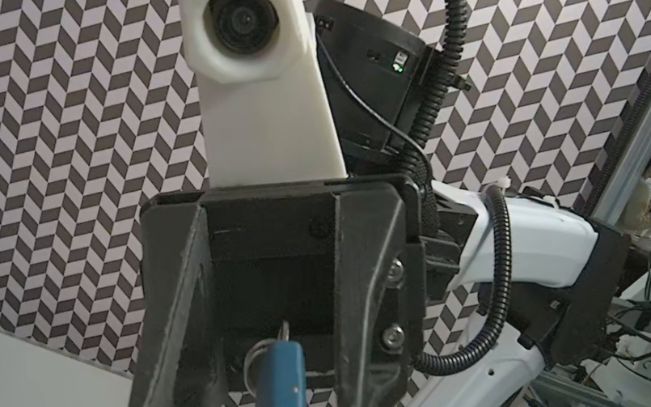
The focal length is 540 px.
Tell me which of the spot at (214, 145) and the spot at (142, 53) is more distant from the lens.
=> It's the spot at (142, 53).
Tell me which of the spot at (4, 328) and the spot at (164, 290) is more distant from the lens.
=> It's the spot at (4, 328).
How far back from the lens is the spot at (60, 215)?
=> Approximately 0.713 m.
Range to the spot at (165, 115)?
=> Roughly 0.687 m from the viewpoint.
The spot at (116, 285) is how far from the camera?
=> Close to 0.747 m.
